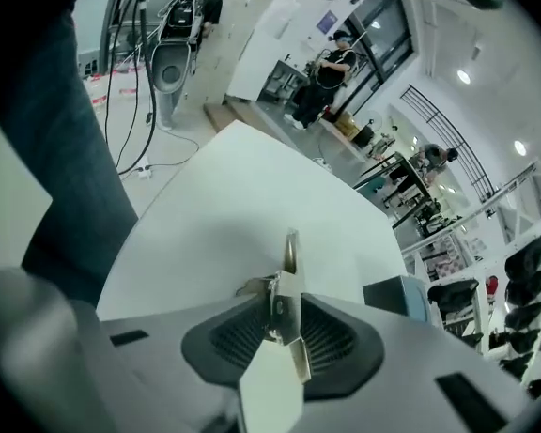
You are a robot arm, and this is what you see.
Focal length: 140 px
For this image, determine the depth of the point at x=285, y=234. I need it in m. Roughly 0.200 meters from the viewpoint.
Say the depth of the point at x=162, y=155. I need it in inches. It's about 39.8 inches away.
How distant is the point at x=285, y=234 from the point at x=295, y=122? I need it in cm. Approximately 231.9 centimeters.
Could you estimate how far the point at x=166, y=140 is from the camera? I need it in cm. 109.6 centimeters.
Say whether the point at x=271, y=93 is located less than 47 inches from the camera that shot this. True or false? False.
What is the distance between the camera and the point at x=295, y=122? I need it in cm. Close to 195.1 centimeters.
